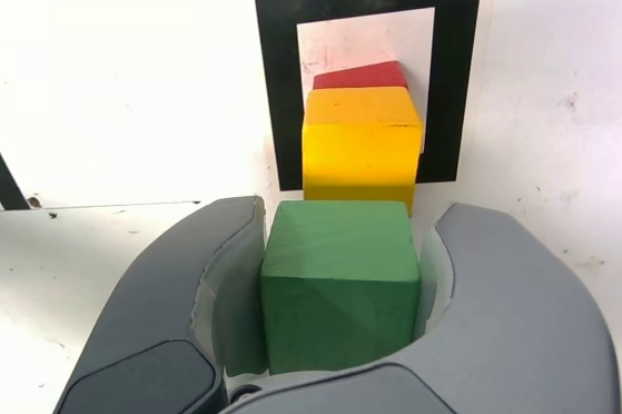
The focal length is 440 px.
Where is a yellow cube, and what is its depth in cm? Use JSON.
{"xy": [361, 131], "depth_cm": 14.1}
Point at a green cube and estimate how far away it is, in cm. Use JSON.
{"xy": [312, 289], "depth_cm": 10.3}
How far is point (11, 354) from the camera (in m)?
0.39
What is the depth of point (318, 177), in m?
0.15
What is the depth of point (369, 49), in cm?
20.2
